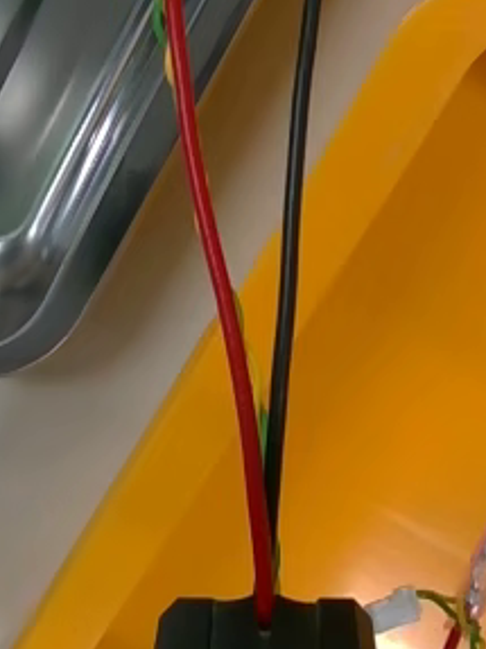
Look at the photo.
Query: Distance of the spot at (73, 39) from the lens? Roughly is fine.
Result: 24 cm.
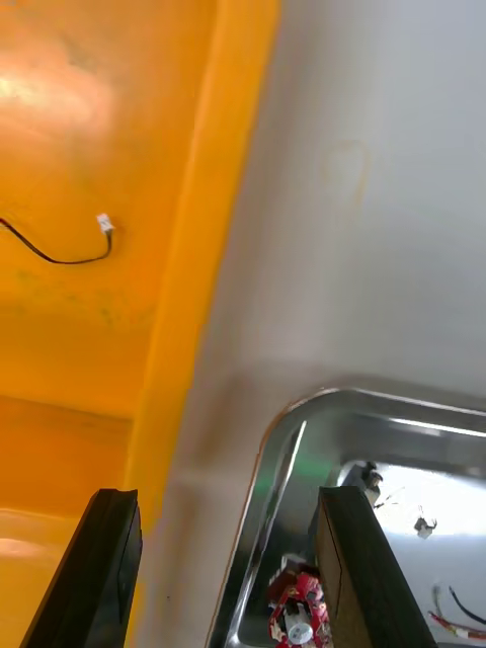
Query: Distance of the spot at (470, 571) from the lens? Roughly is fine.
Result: 27 cm.
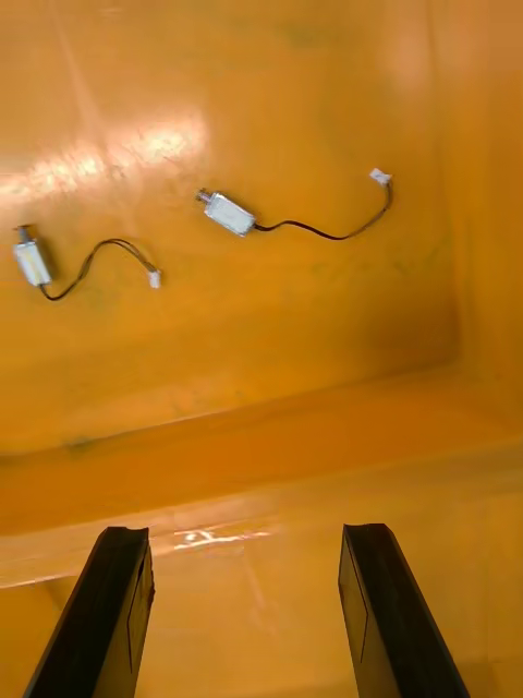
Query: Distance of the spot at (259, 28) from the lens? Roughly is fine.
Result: 18 cm.
